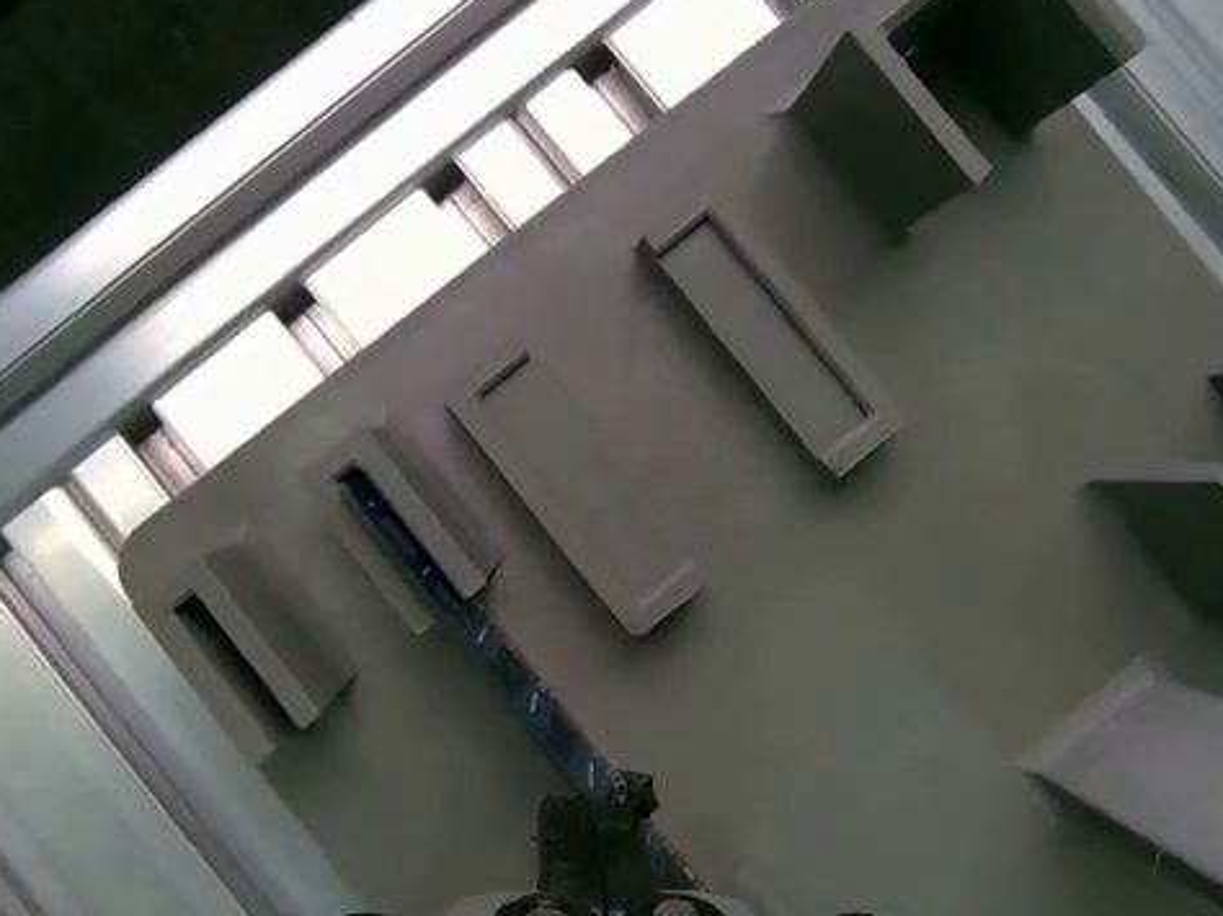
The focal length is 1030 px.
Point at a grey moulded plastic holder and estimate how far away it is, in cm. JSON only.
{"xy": [775, 334], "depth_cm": 19.1}
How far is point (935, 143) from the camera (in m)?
0.17
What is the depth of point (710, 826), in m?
0.20
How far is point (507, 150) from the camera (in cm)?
21.0
